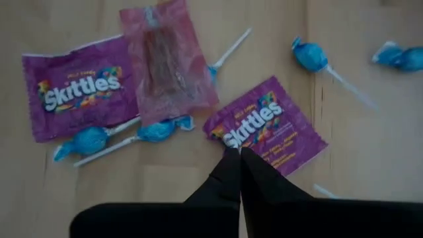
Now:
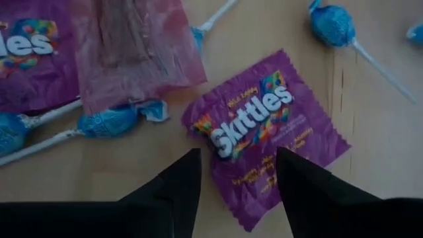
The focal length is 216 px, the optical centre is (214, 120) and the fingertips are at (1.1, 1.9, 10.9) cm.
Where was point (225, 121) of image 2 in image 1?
[233, 128]
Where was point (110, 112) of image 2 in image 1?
[158, 124]
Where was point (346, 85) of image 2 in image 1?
[325, 99]
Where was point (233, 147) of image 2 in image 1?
[239, 146]
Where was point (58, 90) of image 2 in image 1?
[124, 111]
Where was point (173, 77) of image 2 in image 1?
[197, 101]
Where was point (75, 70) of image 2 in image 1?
[135, 98]
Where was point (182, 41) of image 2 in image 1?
[203, 77]
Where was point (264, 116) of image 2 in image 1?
[261, 124]
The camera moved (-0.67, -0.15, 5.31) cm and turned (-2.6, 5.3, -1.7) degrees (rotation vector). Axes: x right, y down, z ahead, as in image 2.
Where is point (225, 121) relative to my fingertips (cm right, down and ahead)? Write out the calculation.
Match in image 1: (233, 128)
Lens distortion: small
Corrected for the turn = (233, 128) rotated by (2.6, -5.3, 1.7) degrees = (213, 118)
Parallax in x = 213 - 225 = -12 px
Pixels from centre = 213 - 214 = -1 px
Depth = (focal length × move right - pixels from centre × move ahead) / parallax = (216 × (-0.67) - (-1) × 5.31) / (-12) = (-144.72 - (-5.31)) / (-12) = -139.41 / (-12) = 11.6 cm
Right of the camera = (x - centre x) × depth / focal length = (225 - 214) × 11.6 / 216 = 0.6 cm
Down from the camera = (y - centre y) × depth / focal length = (121 - 120) × 11.6 / 216 = 0.1 cm
From the fingertips = (right, down, depth) - fingertips = (0.6, 0.1, 11.6) - (1.1, 1.9, 10.9) = (-0.5, -1.8, 0.7) cm
Between the fingers? maybe
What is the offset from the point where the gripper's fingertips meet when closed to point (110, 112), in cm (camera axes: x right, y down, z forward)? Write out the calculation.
Match in image 1: (158, 124)
Lens distortion: small
Corrected for the turn = (158, 124) rotated by (2.6, -5.3, 1.7) degrees = (136, 112)
Parallax in x = 136 - 110 = 26 px
Pixels from centre = 136 - 214 = -78 px
Depth = (focal length × move right - pixels from centre × move ahead) / parallax = (216 × (-0.67) - (-78) × 5.31) / 26 = (-144.72 - (-414.18)) / 26 = 269.46 / 26 = 10.4 cm
Right of the camera = (x - centre x) × depth / focal length = (110 - 214) × 10.4 / 216 = -5.0 cm
Down from the camera = (y - centre y) × depth / focal length = (112 - 120) × 10.4 / 216 = -0.4 cm
From the fingertips = (right, down, depth) - fingertips = (-5.0, -0.4, 10.4) - (1.1, 1.9, 10.9) = (-6.1, -2.3, -0.5) cm
Between the fingers? no
